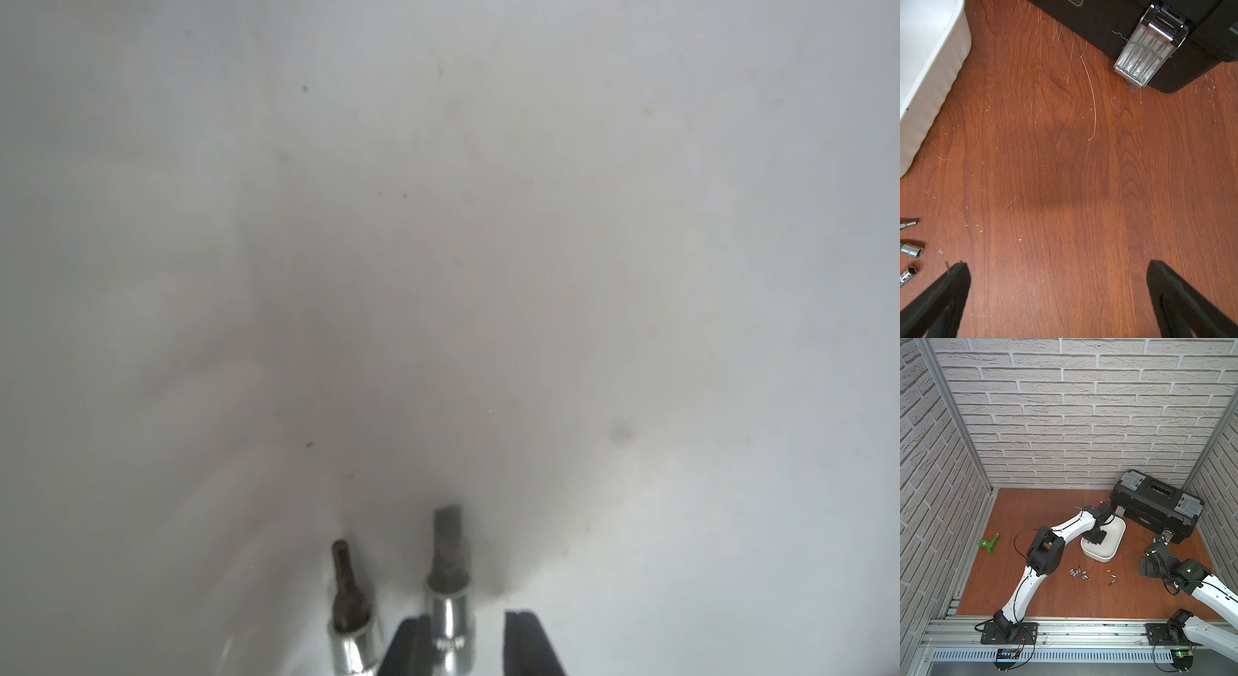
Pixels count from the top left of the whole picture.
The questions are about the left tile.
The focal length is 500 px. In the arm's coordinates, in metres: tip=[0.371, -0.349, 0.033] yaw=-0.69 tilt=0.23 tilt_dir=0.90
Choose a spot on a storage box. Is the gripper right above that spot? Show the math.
Storage box: at (465, 201)
Going straight down, the gripper lands at: (476, 582)
Offset right in the image ≈ -0.001 m
Offset up in the image ≈ 0.074 m
Image right, in the arm's axes = (cos(yaw), sin(yaw)) = (cos(-0.69), sin(-0.69)) = (0.771, -0.637)
Image up, in the arm's axes = (-sin(yaw), cos(yaw)) = (0.637, 0.771)
Move = offset right × image right + offset up × image up = -0.001 × (0.771, -0.637) + 0.074 × (0.637, 0.771) = (0.046, 0.058) m
Target = tip + move = (0.371, -0.349) + (0.046, 0.058) = (0.417, -0.291) m
Length of the move = √(0.046² + 0.058²) = 0.074 m
Lined up (within 0.02 m)? 0.074 ≥ 0.02, so no
